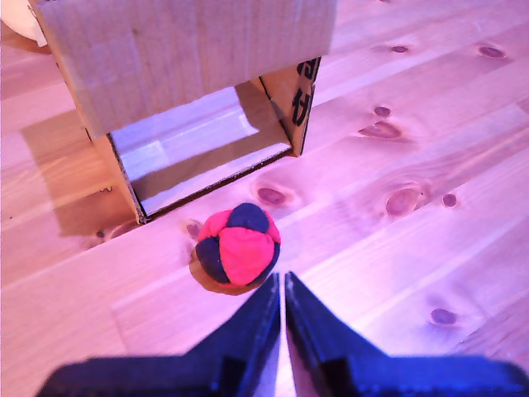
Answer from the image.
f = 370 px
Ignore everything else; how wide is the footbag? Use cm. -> about 5.7 cm
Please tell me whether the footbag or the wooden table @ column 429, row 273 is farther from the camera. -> the wooden table
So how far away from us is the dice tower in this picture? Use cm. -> about 18.7 cm
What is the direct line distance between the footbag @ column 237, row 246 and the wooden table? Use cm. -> about 14.6 cm
